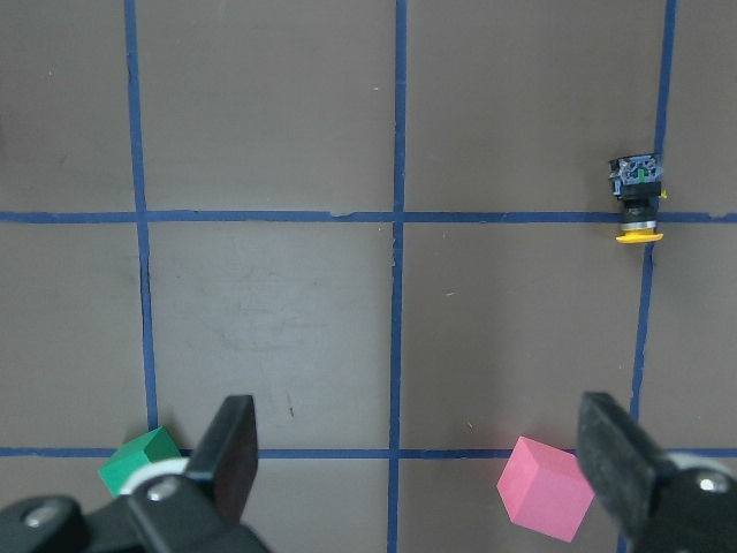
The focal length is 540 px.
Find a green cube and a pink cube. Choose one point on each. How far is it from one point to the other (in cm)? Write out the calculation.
Green cube: pixel (154, 446), depth ≈ 50.1 cm
Pink cube: pixel (544, 489), depth ≈ 47.5 cm
Gap across the image ≈ 35.6 cm
Depth gap = 50.1 − 47.5 = 2.6 cm
Distance = √(gap across the image² + depth gap²) = √(35.6² + 2.6²) = 35.7 cm
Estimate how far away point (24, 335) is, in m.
0.515
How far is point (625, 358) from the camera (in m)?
0.525
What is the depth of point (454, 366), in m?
0.525
